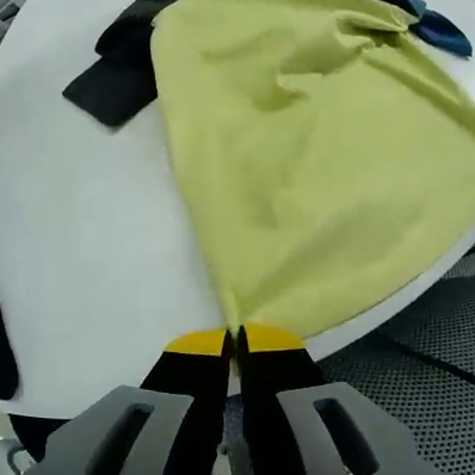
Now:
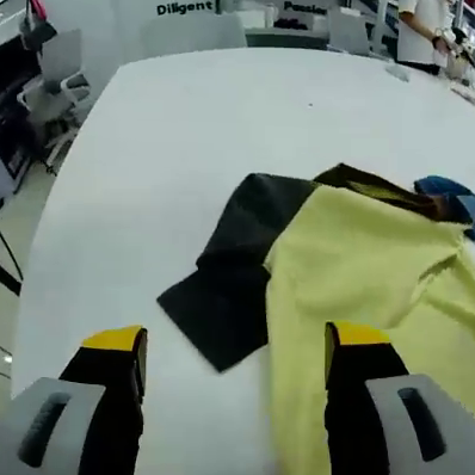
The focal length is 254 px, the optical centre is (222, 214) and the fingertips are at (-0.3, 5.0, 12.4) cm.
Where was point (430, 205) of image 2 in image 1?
out of view
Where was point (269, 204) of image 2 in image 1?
out of view
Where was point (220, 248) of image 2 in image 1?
[112, 25]
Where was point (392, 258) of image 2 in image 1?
[303, 14]
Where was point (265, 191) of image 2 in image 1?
out of view
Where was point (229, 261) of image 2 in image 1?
[121, 33]
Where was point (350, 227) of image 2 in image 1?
out of view
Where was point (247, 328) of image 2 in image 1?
[141, 87]
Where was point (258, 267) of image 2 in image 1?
[146, 27]
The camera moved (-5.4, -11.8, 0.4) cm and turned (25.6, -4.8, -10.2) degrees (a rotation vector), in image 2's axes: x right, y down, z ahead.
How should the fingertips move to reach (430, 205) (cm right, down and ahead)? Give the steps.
Same point in image 1: out of view, so can't triangulate
Depth ~ 20.9 cm
Right of the camera ~ 22.8 cm
Down from the camera ~ -1.0 cm
Offset = (right, down, depth) - fingertips = (22.8, -1.0, 20.9) - (-0.3, 5.0, 12.4) = (23.1, -6.0, 8.5) cm
Between the fingers? no
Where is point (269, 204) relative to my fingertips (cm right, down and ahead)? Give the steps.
Same point in image 1: out of view, so can't triangulate
Depth ~ 24.3 cm
Right of the camera = (x - centre x) * depth / focal length = (269 - 222) * 24.3 / 254 = 4.5 cm
Down from the camera = (y - centre y) * depth / focal length = (204 - 214) * 24.3 / 254 = -1.0 cm
Offset = (right, down, depth) - fingertips = (4.5, -1.0, 24.3) - (-0.3, 5.0, 12.4) = (4.8, -6.0, 11.9) cm
Between the fingers? no
